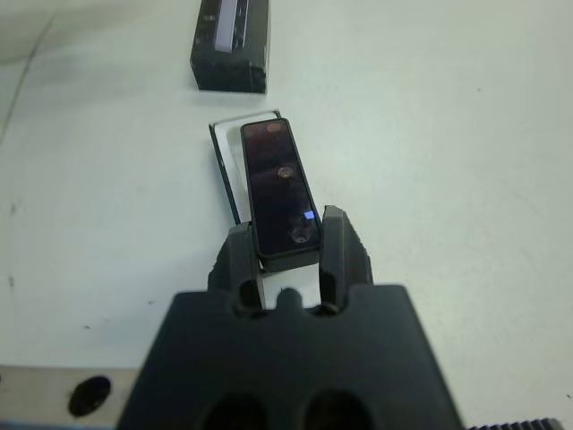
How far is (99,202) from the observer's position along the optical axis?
18.3cm

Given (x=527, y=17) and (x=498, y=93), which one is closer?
(x=498, y=93)

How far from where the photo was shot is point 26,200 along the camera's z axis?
0.180 meters

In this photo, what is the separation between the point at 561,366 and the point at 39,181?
1.256ft

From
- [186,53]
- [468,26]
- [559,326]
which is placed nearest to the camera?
[559,326]

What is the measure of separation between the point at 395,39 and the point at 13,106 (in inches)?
13.34

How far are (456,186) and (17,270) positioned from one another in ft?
1.028

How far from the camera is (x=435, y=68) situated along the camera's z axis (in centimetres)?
24.9

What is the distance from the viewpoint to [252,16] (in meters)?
0.217

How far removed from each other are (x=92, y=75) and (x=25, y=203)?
0.388 ft

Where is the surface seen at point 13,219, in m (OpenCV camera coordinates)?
(-0.191, -0.007, 0.175)

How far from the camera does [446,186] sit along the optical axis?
8.21 inches

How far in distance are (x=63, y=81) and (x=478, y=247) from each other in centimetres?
35.4

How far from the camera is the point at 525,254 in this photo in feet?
0.640

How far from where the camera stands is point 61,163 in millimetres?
190

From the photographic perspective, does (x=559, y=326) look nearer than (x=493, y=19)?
Yes

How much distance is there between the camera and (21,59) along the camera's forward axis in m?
0.218

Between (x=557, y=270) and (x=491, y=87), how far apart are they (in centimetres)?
17.4

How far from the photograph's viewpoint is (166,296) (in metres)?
0.167

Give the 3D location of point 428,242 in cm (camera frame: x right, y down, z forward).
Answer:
(9.6, 0.9, 19.3)

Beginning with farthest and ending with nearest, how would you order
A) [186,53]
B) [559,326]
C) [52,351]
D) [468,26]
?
1. [468,26]
2. [186,53]
3. [559,326]
4. [52,351]

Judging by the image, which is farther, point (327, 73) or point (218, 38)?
point (327, 73)

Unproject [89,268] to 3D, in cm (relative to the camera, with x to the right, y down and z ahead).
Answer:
(-13.1, 2.5, 16.9)
